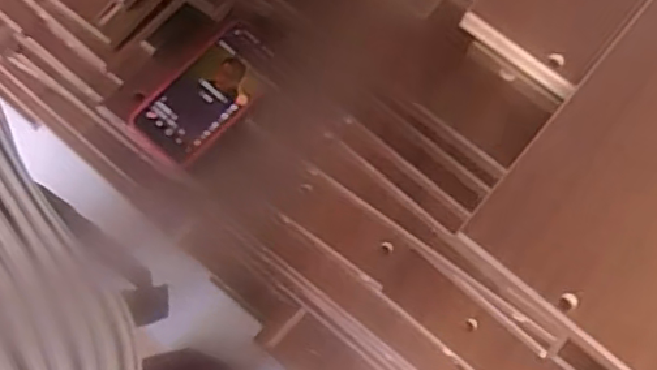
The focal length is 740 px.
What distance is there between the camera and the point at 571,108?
1.621 feet

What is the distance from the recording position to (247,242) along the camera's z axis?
750mm

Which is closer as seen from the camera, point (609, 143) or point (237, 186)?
point (609, 143)

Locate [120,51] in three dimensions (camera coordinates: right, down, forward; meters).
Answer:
(-0.198, -0.127, 0.697)

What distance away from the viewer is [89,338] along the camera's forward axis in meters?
0.334

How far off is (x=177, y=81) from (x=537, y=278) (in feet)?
1.443

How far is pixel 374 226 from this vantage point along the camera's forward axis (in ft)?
2.300

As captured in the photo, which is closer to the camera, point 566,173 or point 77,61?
point 566,173

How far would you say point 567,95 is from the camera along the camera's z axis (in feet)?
1.647

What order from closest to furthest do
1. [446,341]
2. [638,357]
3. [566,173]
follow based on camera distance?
[638,357] → [566,173] → [446,341]

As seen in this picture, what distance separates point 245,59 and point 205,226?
0.580 feet

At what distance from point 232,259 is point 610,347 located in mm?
456

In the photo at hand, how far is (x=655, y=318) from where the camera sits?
1.422ft

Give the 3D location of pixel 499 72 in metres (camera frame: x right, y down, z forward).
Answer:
(0.122, -0.080, 0.538)

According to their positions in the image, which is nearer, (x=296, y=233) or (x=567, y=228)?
(x=567, y=228)

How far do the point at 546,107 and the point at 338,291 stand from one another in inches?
11.28

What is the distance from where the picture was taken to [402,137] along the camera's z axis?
61.9 centimetres

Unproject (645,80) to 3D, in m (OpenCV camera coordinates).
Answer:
(0.211, -0.070, 0.507)

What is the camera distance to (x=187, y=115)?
28.54 inches

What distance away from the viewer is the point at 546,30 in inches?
19.71

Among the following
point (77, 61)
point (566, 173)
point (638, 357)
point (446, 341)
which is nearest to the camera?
point (638, 357)

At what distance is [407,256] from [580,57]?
270mm
